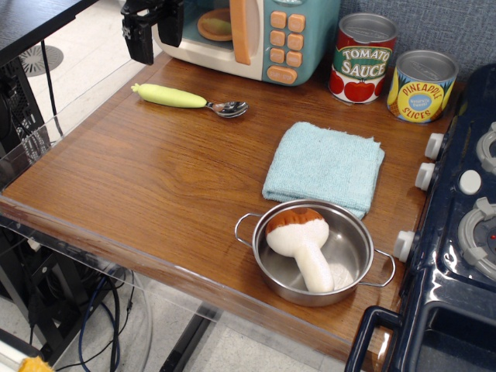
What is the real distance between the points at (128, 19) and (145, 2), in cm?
3.1
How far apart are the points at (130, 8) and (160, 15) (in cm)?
4.7
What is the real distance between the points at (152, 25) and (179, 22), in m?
0.04
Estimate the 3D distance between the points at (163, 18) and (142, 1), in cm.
3.9
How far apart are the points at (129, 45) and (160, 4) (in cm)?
5.6
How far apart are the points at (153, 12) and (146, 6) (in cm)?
3.4
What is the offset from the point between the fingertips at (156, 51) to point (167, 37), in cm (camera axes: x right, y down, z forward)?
1.0, -2.1, 1.5
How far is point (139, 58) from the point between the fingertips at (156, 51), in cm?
3.2
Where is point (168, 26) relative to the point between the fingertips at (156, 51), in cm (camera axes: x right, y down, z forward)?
1.4, -3.1, 0.5
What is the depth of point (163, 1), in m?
0.51
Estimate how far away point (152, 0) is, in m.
0.50
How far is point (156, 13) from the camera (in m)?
0.53
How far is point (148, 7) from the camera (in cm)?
49.6
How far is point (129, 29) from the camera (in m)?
0.49
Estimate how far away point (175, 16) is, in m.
0.55
